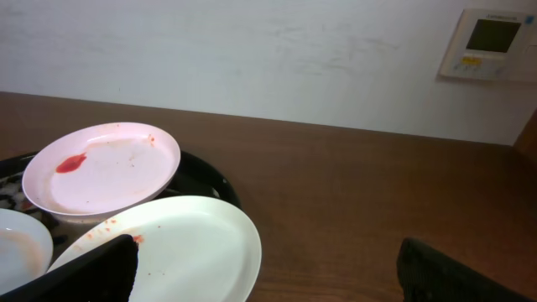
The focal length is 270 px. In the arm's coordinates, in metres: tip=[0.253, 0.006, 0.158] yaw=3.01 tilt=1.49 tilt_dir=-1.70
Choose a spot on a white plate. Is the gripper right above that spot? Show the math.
White plate: at (196, 236)
Spot straight below the gripper: below the picture
Offset right in the picture ≈ -0.062 m
Offset up in the picture ≈ 0.144 m
Picture right, in the arm's axes = (cos(yaw), sin(yaw)) = (cos(3.01), sin(3.01)) = (-0.991, 0.131)
Picture up, in the arm's axes = (-sin(yaw), cos(yaw)) = (-0.131, -0.991)
Move = offset right × picture right + offset up × picture up = -0.062 × (-0.991, 0.131) + 0.144 × (-0.131, -0.991) = (0.043, -0.151) m
New position = tip + move = (0.253, 0.006) + (0.043, -0.151) = (0.296, -0.145) m
Distance to move = √(0.043² + (-0.151)²) = 0.157 m
Lined up (within 0.02 m)? 0.157 ≥ 0.02, so no
